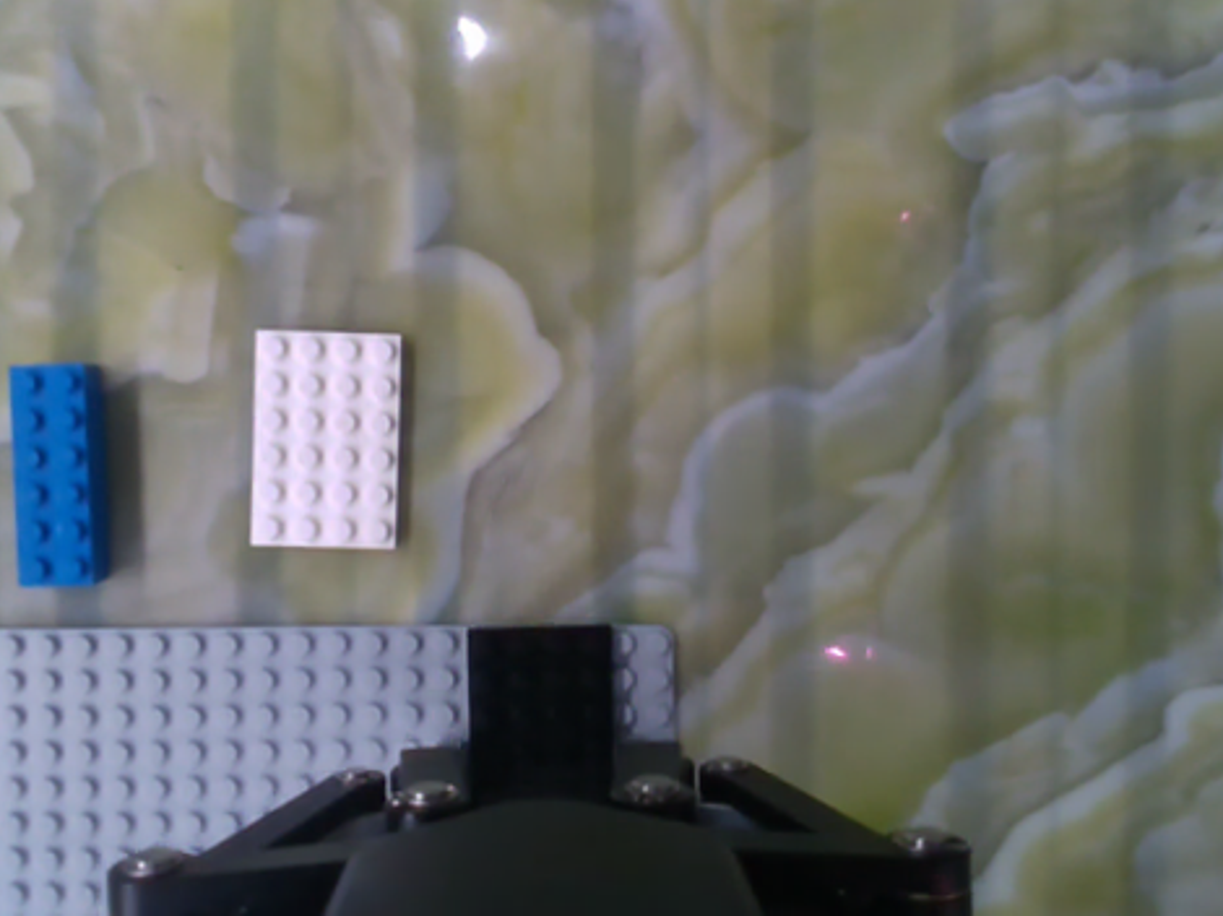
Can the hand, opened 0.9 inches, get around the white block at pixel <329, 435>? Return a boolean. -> false
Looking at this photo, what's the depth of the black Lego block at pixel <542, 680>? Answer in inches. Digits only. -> 9.8
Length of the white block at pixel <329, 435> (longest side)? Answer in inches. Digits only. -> 1.9
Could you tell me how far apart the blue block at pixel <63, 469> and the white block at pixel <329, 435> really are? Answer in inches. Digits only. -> 2.2
